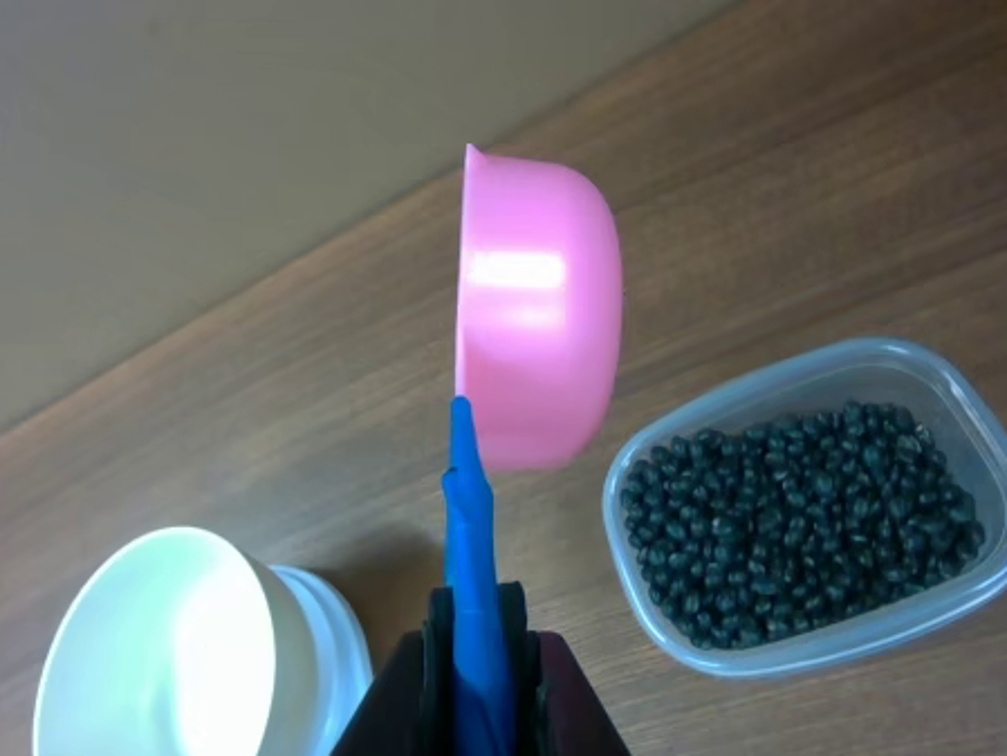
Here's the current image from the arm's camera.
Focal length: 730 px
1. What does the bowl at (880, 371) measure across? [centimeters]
16.1 cm.
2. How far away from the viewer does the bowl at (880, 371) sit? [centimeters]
31.3 cm.
